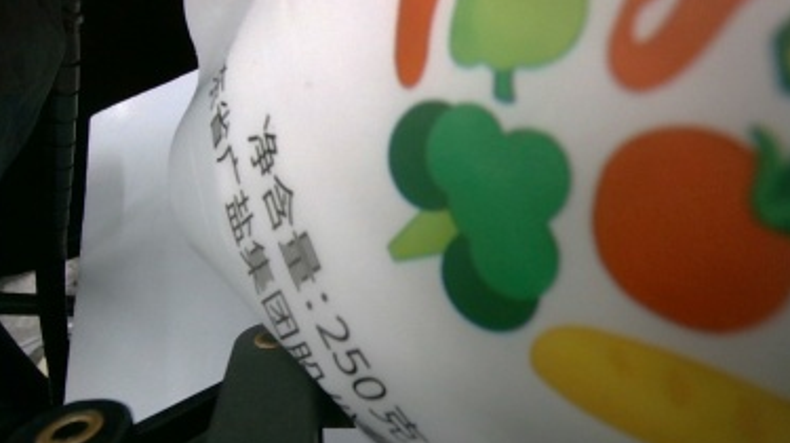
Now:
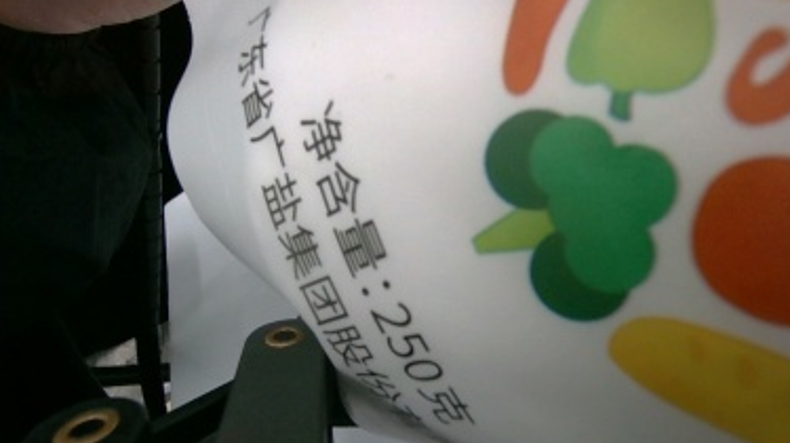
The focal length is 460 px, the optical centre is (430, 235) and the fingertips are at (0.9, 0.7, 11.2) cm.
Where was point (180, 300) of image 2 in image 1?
[95, 223]
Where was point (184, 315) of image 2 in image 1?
[98, 239]
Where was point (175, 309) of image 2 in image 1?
[89, 232]
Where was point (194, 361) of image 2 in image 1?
[105, 294]
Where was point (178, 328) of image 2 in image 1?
[88, 252]
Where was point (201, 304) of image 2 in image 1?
[120, 229]
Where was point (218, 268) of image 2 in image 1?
[144, 193]
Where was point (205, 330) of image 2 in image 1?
[121, 259]
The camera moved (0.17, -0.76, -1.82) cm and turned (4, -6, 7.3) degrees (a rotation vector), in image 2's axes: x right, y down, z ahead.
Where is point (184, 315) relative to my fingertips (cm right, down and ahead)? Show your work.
In image 1: (98, 239)
Lens distortion: small
With the camera's turn undone = (98, 239) rotated by (-4, 6, -7.3) degrees = (169, 307)
Shift in x = 169 - 184 = -15 px
Pixels from centre = 169 - 430 = -261 px
Depth = (focal length * move right - pixels from centre * move ahead) / shift = (460 * 0.17 - (-261) * (-1.82)) / (-15) = (78.2 - 475.02) / (-15) = -396.82 / (-15) = 26.5 cm
Right of the camera = (x - centre x) * depth / focal length = (184 - 430) * 26.5 / 460 = -14.2 cm
Down from the camera = (y - centre y) * depth / focal length = (315 - 235) * 26.5 / 460 = 4.6 cm
From the fingertips = (right, down, depth) - fingertips = (-14.2, 4.6, 26.5) - (0.9, 0.7, 11.2) = (-15.1, 3.9, 15.3) cm
Would the fingertips close on that exact spot? no
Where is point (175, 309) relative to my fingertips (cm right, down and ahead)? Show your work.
In image 1: (89, 232)
Lens distortion: small, but the point shifts too little to triangulate reliably
Depth ~ 27.1 cm
Right of the camera ~ -15.2 cm
Down from the camera ~ 4.4 cm
From the fingertips = (right, down, depth) - fingertips = (-15.2, 4.4, 27.1) - (0.9, 0.7, 11.2) = (-16.1, 3.7, 15.9) cm
Would the fingertips close on that exact spot? no
